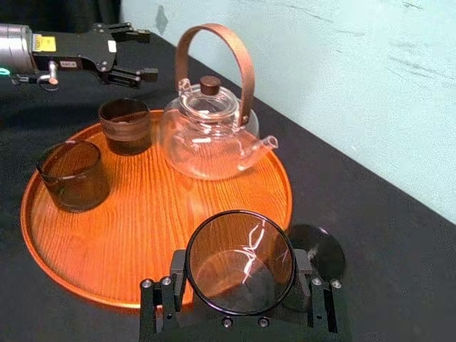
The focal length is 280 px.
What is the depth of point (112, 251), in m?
0.300
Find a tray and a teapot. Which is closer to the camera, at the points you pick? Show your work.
Tray: pixel (98, 252), depth ≈ 29.8 cm
Teapot: pixel (209, 142), depth ≈ 35.2 cm
Comparison: 29.8 < 35.2
Closer: tray
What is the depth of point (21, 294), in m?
0.263
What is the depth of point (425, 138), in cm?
37.0
